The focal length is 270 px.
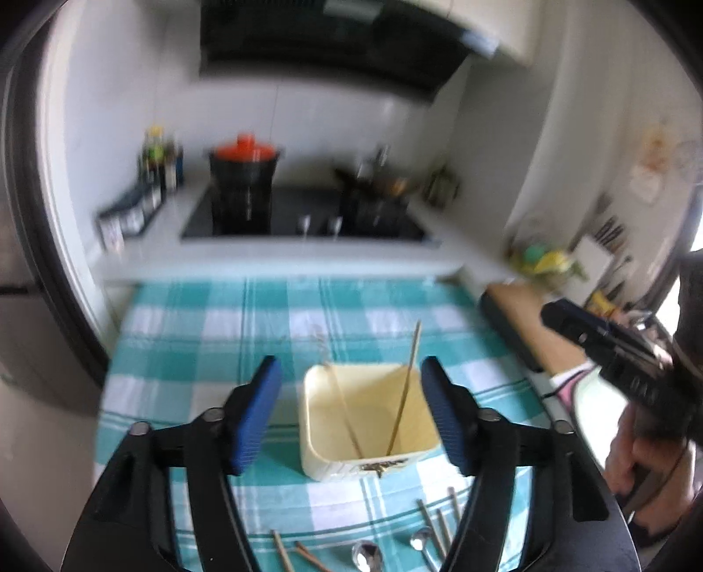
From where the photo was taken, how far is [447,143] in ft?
3.528

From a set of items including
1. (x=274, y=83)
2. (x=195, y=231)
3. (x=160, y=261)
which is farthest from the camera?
(x=274, y=83)

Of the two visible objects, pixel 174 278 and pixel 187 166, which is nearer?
pixel 174 278

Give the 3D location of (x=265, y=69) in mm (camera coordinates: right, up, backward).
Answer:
(-280, 737, -648)

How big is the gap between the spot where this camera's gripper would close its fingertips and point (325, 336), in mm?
408

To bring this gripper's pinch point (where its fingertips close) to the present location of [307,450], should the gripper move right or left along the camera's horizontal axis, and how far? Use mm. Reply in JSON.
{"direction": "left", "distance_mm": 46}

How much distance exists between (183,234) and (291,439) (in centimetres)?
56.0

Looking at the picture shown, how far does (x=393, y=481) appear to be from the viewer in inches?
13.07

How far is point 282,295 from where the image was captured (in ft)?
1.949

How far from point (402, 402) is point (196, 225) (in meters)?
0.670

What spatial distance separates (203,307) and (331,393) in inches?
13.28

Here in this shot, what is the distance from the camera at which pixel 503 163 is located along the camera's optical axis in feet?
2.621

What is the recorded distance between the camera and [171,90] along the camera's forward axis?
63.0 centimetres

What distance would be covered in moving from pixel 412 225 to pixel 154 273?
802 millimetres

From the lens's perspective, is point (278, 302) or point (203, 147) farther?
point (203, 147)

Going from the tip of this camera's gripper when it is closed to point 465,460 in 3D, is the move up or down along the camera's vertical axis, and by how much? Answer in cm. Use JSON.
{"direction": "down", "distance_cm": 2.1}

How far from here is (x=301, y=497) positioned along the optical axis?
11.46 inches

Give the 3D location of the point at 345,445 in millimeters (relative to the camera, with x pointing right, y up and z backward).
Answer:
(-6, -227, -355)

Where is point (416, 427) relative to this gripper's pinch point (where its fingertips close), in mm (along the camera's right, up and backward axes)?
(92, -150, -198)

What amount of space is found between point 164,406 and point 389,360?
0.421 m

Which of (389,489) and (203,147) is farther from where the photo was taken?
(203,147)

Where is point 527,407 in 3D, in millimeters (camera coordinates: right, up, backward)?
(393, -256, -464)

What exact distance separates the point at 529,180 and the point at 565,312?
847 mm

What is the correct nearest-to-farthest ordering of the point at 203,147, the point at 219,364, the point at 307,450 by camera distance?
the point at 307,450, the point at 219,364, the point at 203,147

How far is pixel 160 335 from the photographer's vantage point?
434mm

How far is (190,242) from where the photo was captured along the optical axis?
58.9cm

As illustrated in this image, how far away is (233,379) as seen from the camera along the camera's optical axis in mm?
414
